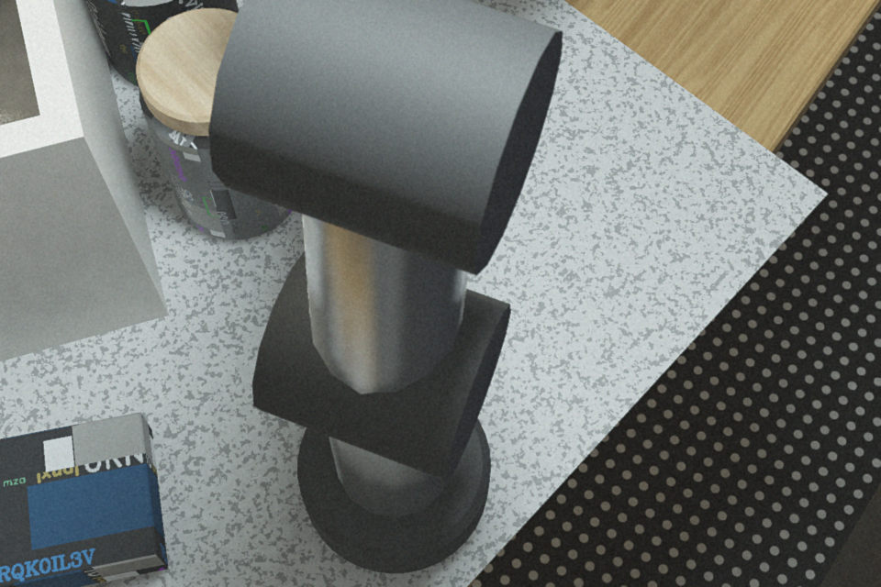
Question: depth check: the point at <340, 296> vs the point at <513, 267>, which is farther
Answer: The point at <513, 267>.

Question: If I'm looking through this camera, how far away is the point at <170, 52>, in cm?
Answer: Around 55.9 cm.

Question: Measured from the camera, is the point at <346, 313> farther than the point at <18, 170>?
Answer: No.

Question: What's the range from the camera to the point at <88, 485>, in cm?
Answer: Around 56.6 cm.

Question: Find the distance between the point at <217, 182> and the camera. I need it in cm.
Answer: Around 58.9 cm.

